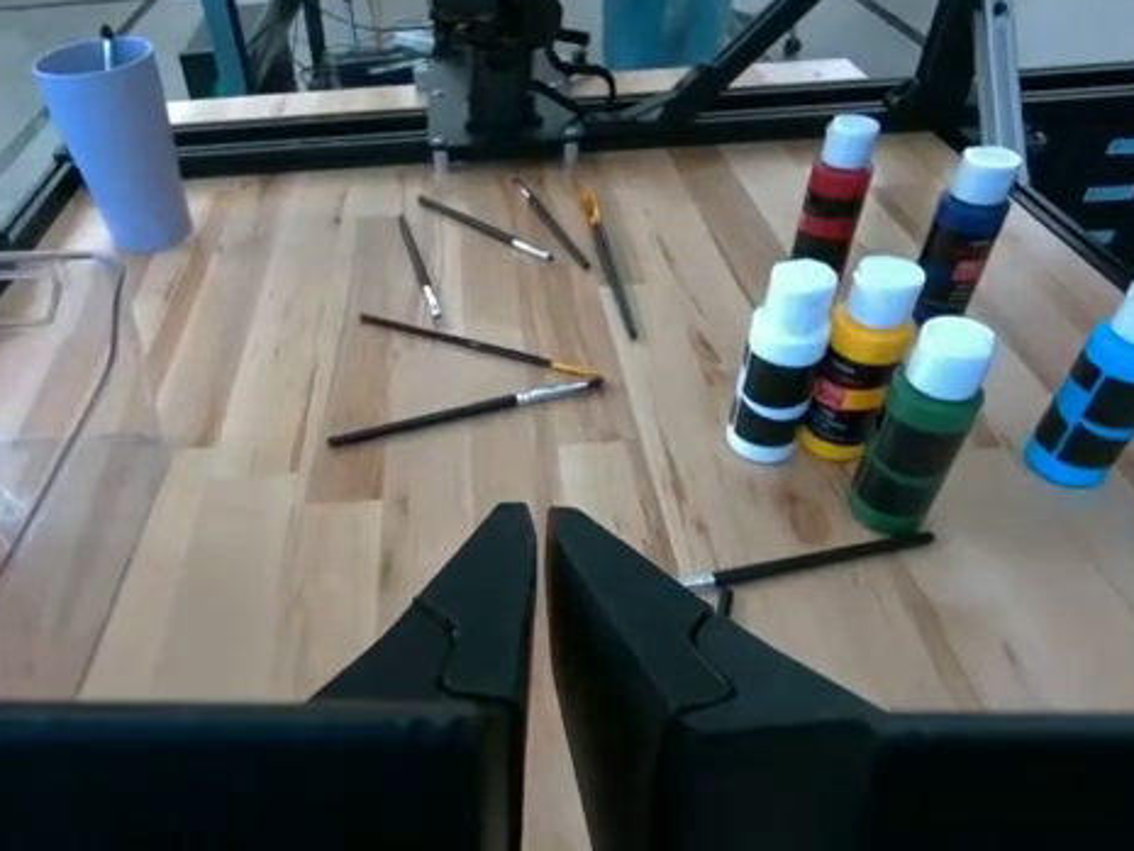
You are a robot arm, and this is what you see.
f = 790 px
(1) Would a 5 inches slot accommodate the lilac cup at (118, 140) widthwise? Reply YES or NO.
Solution: YES
(2) distance from camera to the lilac cup at (118, 140)?
Solution: 20.5 inches
(3) how long is the lilac cup at (118, 140) actually, not in the image
Solution: 5.8 inches
(4) What's the range from the camera to the red-and-black bottle at (840, 193)?
Solution: 18.0 inches
(5) Determine the distance from the red-and-black bottle at (840, 193) to the lilac cup at (118, 140).
Solution: 18.0 inches
